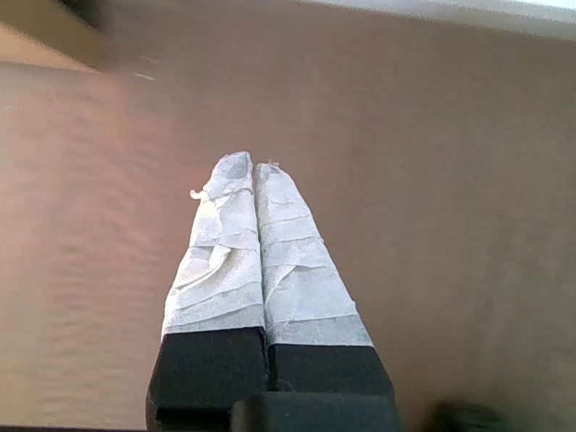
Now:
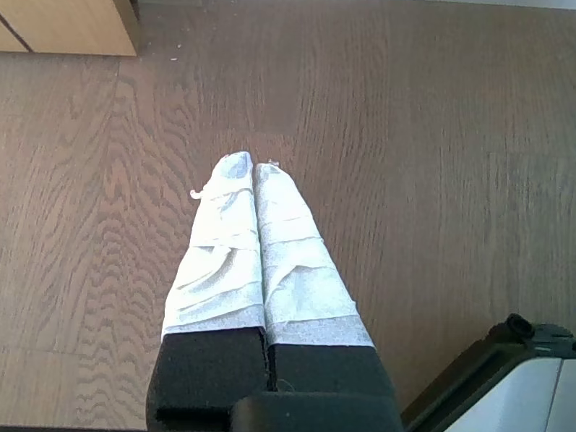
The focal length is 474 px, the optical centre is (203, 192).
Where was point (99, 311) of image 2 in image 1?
[61, 342]
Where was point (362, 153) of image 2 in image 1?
[344, 204]
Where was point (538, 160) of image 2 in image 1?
[534, 226]
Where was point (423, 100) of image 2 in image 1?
[422, 148]
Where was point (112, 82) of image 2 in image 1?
[74, 99]
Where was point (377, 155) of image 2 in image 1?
[360, 208]
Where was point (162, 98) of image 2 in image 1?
[131, 123]
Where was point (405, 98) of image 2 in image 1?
[402, 144]
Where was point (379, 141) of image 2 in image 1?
[366, 192]
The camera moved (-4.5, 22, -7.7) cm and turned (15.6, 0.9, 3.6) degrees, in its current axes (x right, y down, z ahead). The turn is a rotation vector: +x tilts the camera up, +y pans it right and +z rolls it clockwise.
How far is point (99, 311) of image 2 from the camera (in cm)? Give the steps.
Match in image 1: (61, 342)
Lens distortion: small
With the camera's turn undone = (61, 342) rotated by (-15.6, -0.9, -3.6) degrees = (48, 514)
Disparity in y = 514 - 311 = 203 px
Pixels from centre = 514 - 192 = 322 px
Depth = (focal length · move down - pixels from centre · move ahead) / disparity = (474 · 22 - 322 · (-7.7)) / 203 = (10428 - (-2479.4)) / 203 = 12907.4 / 203 = 63.6 cm
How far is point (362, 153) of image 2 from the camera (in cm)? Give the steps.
Match in image 1: (344, 204)
Lens distortion: small
With the camera's turn undone = (344, 204) rotated by (-15.6, -0.9, -3.6) degrees = (346, 328)
Disparity in y = 328 - 153 = 175 px
Pixels from centre = 328 - 192 = 136 px
Depth = (focal length · move down - pixels from centre · move ahead) / disparity = (474 · 22 - 136 · (-7.7)) / 175 = (10428 - (-1047.2)) / 175 = 11475.2 / 175 = 65.6 cm
